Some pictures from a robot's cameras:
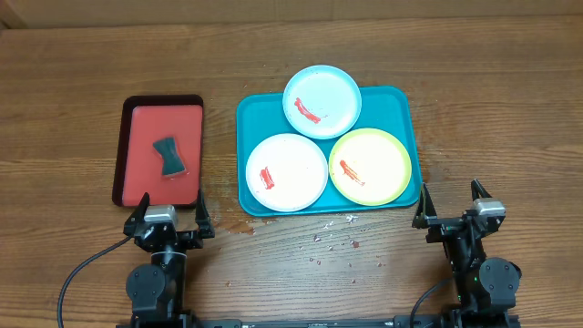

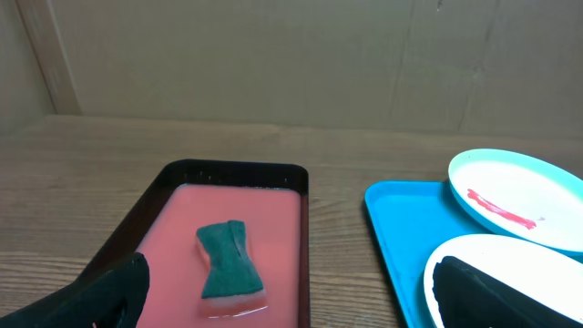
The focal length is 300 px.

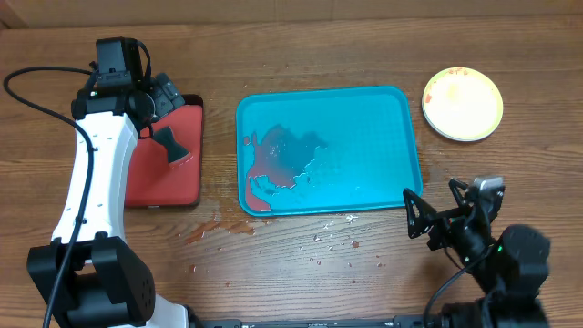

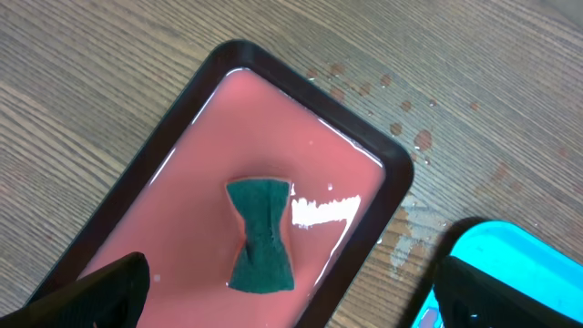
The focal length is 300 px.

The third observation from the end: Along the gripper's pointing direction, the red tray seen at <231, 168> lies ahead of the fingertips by 28.5 cm.
